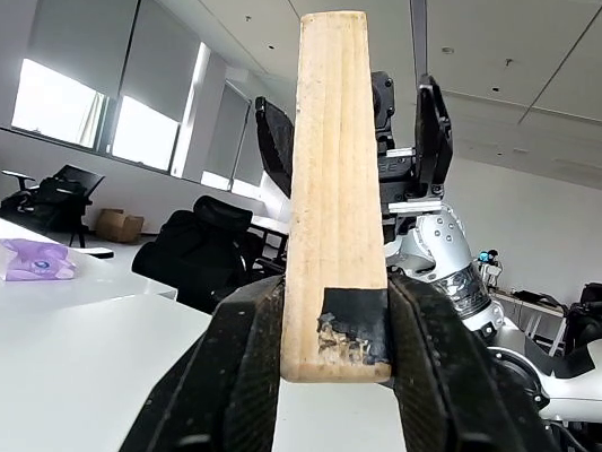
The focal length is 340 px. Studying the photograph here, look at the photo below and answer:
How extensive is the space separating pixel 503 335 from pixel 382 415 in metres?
0.32

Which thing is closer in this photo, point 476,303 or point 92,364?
point 476,303

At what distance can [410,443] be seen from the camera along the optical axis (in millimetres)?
65

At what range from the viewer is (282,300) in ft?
0.28

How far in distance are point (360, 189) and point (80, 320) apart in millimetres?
654

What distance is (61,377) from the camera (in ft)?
1.43

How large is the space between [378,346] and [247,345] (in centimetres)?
3.4

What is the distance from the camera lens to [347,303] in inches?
3.32

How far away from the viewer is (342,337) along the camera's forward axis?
80 millimetres

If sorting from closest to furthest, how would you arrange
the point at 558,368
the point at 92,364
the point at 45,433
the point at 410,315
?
the point at 410,315 → the point at 558,368 → the point at 45,433 → the point at 92,364

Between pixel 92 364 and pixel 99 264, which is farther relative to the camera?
pixel 99 264

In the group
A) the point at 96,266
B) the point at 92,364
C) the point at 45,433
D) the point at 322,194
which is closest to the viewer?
the point at 322,194

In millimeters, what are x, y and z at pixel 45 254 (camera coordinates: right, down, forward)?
(-517, 62, 740)

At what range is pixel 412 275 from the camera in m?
0.29

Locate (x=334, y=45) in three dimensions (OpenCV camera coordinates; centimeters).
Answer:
(1.3, -6.8, 13.8)

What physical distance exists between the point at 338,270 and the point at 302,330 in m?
0.02

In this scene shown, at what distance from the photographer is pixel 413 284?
81 mm

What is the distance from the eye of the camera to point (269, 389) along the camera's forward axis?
0.07m

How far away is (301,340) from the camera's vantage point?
0.265ft

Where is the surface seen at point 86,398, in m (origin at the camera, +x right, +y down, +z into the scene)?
(-0.254, 0.205, 0.410)

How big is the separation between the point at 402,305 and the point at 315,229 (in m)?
0.04

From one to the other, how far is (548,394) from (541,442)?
30.2cm
